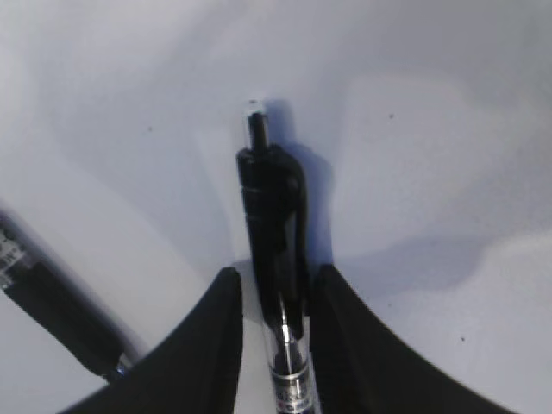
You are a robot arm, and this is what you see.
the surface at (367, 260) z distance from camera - 0.11 m
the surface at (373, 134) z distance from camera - 0.10 m
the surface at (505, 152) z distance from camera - 0.10 m
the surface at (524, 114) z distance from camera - 0.09 m
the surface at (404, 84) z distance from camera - 0.09 m
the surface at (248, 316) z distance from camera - 0.13 m
